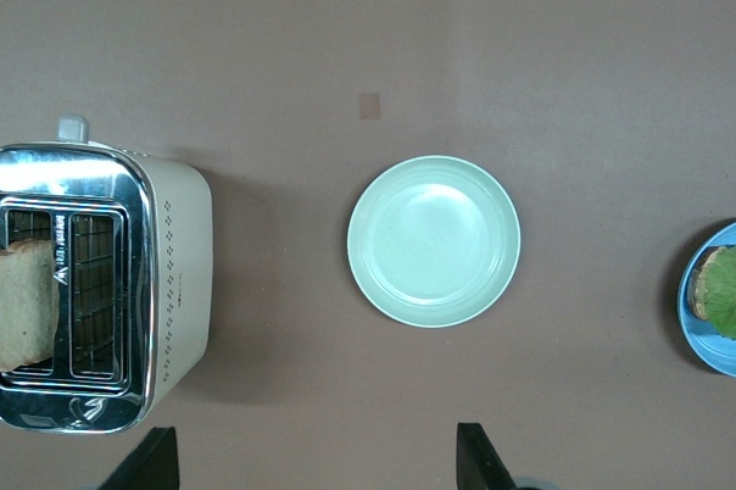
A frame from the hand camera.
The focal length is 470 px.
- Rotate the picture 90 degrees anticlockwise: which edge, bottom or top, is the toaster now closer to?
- bottom
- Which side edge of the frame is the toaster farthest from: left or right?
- right
